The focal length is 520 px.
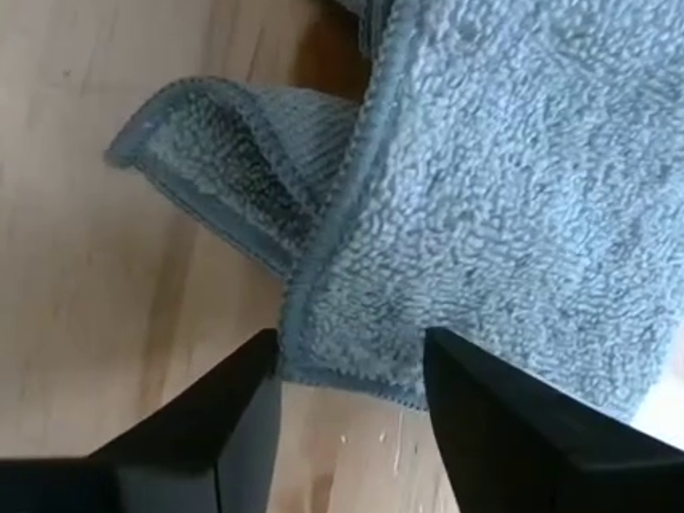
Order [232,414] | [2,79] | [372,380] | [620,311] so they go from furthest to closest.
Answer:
1. [620,311]
2. [372,380]
3. [2,79]
4. [232,414]

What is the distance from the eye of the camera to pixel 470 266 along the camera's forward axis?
12.0cm

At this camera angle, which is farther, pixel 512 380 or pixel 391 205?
pixel 391 205

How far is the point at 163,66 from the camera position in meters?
0.108

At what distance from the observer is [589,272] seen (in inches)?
5.33

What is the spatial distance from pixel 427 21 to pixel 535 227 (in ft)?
0.175

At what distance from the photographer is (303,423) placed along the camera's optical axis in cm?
12.1

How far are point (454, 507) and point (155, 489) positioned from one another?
122 millimetres

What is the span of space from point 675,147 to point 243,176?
0.113 m

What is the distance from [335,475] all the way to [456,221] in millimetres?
67

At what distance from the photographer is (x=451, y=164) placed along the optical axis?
11.5 cm

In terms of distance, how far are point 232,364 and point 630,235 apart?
4.34 inches

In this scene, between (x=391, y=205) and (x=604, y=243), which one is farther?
(x=604, y=243)

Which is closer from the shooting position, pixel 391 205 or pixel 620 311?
pixel 391 205

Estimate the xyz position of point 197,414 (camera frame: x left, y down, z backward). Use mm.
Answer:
(19, 20, -66)

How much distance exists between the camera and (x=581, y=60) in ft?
0.416

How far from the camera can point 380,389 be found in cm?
11.9

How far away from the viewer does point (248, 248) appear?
110 millimetres

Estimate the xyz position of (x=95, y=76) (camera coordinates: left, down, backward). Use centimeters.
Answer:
(5.0, -3.6, -10.2)

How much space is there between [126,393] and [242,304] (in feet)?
0.099

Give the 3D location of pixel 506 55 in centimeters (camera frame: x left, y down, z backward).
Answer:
(-3.6, -4.5, -11.9)

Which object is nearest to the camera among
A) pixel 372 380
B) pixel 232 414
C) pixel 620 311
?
pixel 232 414

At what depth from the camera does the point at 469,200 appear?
0.118 metres
